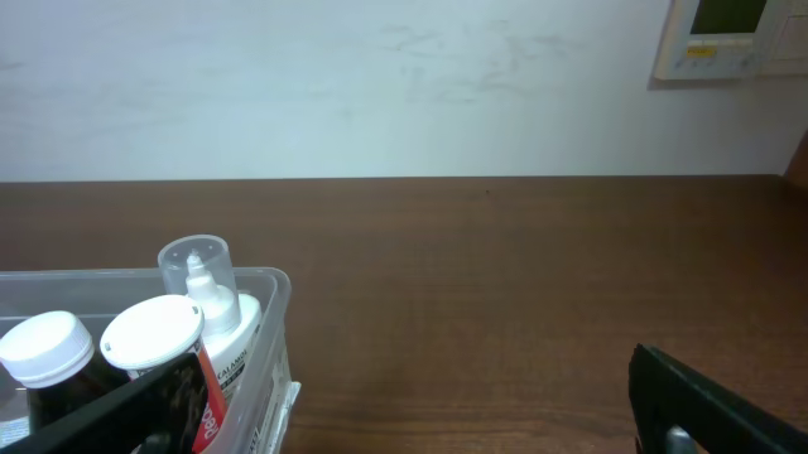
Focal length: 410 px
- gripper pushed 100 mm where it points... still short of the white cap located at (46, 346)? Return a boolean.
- False
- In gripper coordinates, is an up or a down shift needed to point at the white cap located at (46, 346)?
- Down.
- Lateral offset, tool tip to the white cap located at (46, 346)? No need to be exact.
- Left: 157 mm.
